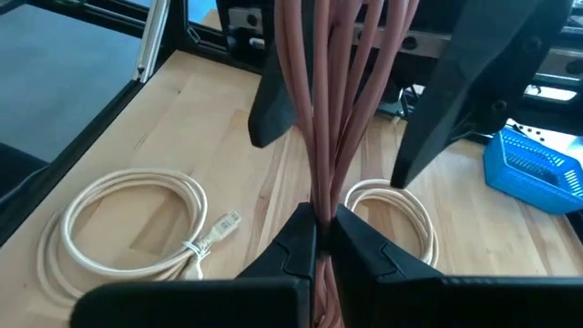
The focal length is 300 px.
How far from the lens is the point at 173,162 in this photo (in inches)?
14.66

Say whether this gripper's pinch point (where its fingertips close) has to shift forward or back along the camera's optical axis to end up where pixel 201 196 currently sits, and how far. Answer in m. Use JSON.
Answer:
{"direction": "forward", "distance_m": 0.221}

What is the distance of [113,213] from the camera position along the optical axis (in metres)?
0.313

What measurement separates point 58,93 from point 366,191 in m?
1.553

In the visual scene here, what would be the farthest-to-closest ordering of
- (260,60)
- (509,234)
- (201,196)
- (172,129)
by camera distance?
(509,234) > (172,129) > (201,196) > (260,60)

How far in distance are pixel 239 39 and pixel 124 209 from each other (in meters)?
0.244

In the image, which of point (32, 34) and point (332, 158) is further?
point (32, 34)

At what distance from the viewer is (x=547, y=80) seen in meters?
0.127

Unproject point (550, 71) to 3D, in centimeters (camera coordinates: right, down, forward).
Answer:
(10.1, -3.8, 11.7)

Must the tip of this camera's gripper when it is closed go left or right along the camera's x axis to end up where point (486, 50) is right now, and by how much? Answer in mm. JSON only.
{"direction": "right", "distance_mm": 50}

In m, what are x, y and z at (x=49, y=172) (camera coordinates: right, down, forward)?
(-0.274, 0.008, 0.322)

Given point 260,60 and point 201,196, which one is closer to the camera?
point 260,60

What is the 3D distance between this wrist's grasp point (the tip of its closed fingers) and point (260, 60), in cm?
11.4

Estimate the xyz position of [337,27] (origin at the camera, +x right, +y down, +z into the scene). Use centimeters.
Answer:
(1.1, -3.9, 8.3)

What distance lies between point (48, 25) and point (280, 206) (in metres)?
1.999

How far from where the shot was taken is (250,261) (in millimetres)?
319

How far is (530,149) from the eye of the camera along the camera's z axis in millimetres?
529

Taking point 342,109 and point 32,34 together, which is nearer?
point 342,109

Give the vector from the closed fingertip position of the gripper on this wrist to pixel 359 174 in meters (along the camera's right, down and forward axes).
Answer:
(0.082, -0.005, 0.335)

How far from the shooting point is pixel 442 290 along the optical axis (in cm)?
3.8

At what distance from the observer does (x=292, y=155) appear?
17.01 inches

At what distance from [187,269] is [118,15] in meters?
0.474

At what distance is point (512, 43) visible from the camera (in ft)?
0.340

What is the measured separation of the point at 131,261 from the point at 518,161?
0.635 m

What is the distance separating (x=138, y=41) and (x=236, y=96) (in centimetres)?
20.7

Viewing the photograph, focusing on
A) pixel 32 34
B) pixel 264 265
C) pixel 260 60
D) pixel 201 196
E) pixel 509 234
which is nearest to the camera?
pixel 264 265

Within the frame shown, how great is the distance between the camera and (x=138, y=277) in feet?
0.876
